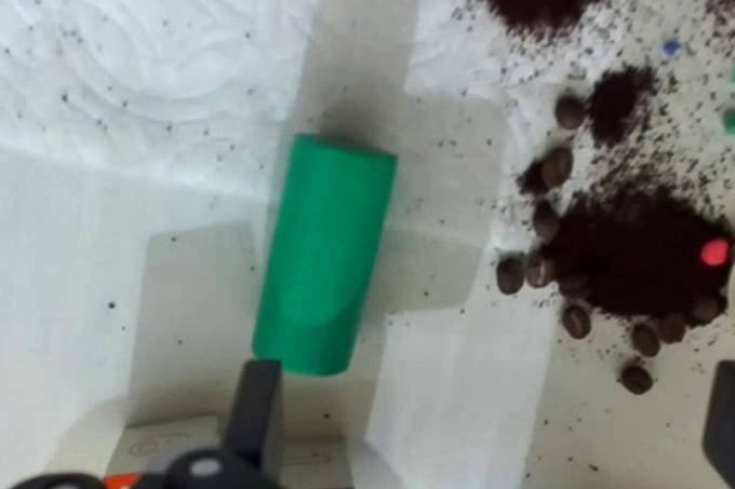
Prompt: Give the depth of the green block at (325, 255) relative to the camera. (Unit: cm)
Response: 19.9

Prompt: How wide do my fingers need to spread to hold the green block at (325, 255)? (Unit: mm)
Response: 27

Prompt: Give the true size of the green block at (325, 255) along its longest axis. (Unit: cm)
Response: 6.0

